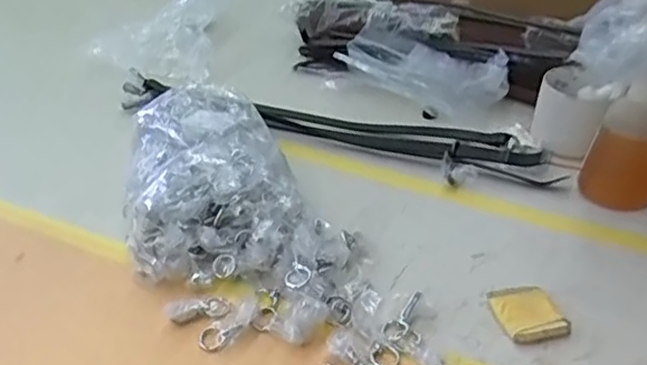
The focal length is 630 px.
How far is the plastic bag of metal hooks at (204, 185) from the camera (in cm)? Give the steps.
Edge pixels: (206, 86), (206, 284)
True size ≈ 19.5 cm
Apparent size = 284 − 86 = 198 px
Depth = focal length × true size ÷ apparent size = 630 × 19.5 ÷ 198 = 62.0 cm
